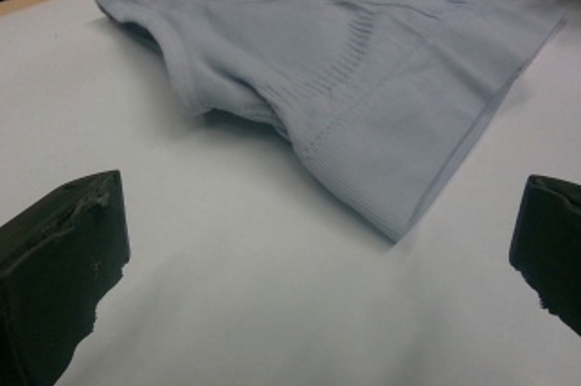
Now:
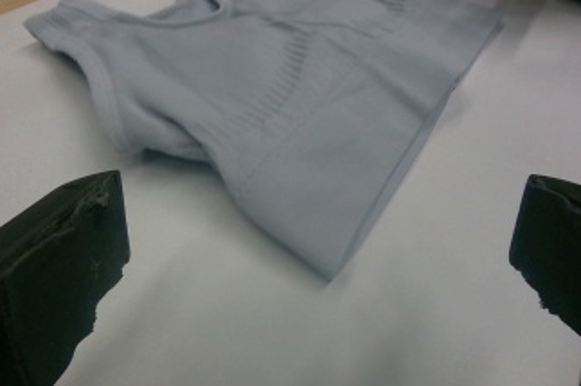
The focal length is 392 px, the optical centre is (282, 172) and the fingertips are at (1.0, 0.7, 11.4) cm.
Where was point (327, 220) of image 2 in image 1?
[392, 185]
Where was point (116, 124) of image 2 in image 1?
[187, 83]
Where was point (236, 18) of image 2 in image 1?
out of view
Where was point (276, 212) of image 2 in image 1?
[343, 172]
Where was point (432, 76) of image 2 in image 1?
[496, 61]
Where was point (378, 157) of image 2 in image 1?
[441, 133]
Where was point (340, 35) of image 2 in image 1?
[406, 15]
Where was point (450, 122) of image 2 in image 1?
[513, 108]
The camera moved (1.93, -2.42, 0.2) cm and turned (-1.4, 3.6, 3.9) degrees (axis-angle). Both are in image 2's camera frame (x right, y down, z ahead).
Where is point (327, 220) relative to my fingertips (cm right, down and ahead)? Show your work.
In image 1: (392, 185)
Lens distortion: small
Corrected for the turn = (392, 185) rotated by (1.4, -3.6, -3.9) degrees = (366, 169)
Parallax in y = 169 - 220 = -51 px
Pixels from centre = 169 - 172 = -3 px
Depth = (focal length * move down - pixels from centre * move ahead) / parallax = (392 * (-2.42) - (-3) * 0.2) / (-51) = (-948.64 - (-0.6)) / (-51) = -948.04 / (-51) = 18.6 cm
Right of the camera = (x - centre x) * depth / focal length = (327 - 282) * 18.6 / 392 = 2.1 cm
Down from the camera = (y - centre y) * depth / focal length = (220 - 172) * 18.6 / 392 = 2.3 cm
From the fingertips = (right, down, depth) - fingertips = (2.1, 2.3, 18.6) - (1.0, 0.7, 11.4) = (1.1, 1.6, 7.2) cm
Would closing now pinch that exact spot? no
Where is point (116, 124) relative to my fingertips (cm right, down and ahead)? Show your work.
In image 1: (187, 83)
Lens distortion: small
Corrected for the turn = (187, 83) rotated by (1.4, -3.6, -3.9) degrees = (154, 79)
Parallax in y = 79 - 124 = -45 px
Pixels from centre = 79 - 172 = -93 px
Depth = (focal length * move down - pixels from centre * move ahead) / parallax = (392 * (-2.42) - (-93) * 0.2) / (-45) = (-948.64 - (-18.6)) / (-45) = -930.04 / (-45) = 20.7 cm
Right of the camera = (x - centre x) * depth / focal length = (116 - 282) * 20.7 / 392 = -8.8 cm
Down from the camera = (y - centre y) * depth / focal length = (124 - 172) * 20.7 / 392 = -2.5 cm
From the fingertips = (right, down, depth) - fingertips = (-8.8, -2.5, 20.7) - (1.0, 0.7, 11.4) = (-9.8, -3.2, 9.3) cm
Would closing now pinch that exact spot? no
